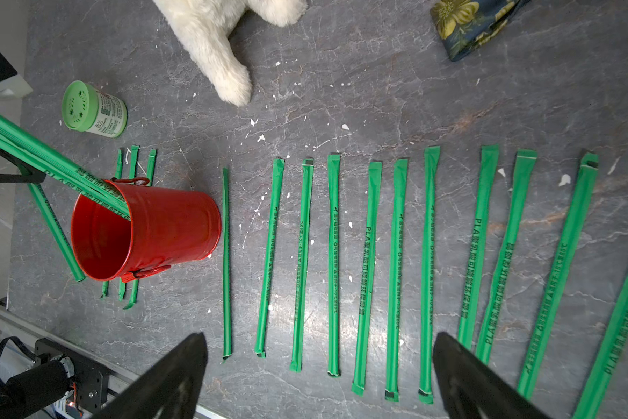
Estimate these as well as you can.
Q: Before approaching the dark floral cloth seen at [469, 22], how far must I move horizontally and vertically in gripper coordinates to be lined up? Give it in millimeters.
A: right by 132mm, up by 135mm
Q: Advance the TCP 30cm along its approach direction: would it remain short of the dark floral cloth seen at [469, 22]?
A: nope
